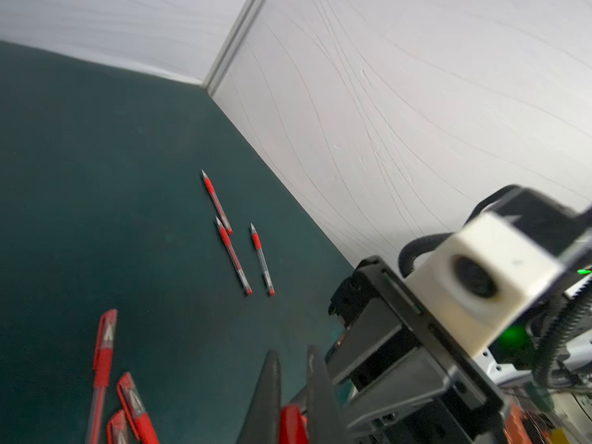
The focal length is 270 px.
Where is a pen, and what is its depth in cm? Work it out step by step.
Location: (256, 239)
Edges: (251, 223), (272, 295)
Span in the image = sqrt((272 - 251)^2 + (295 - 223)^2) = 75 px
Actual span: about 13.2 cm
Depth = focal length * actual span / span in the image = 270 * 13.2 / 75 = 47.5 cm
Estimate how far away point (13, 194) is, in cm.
28.0
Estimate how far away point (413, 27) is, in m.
0.557
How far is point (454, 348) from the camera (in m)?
0.149
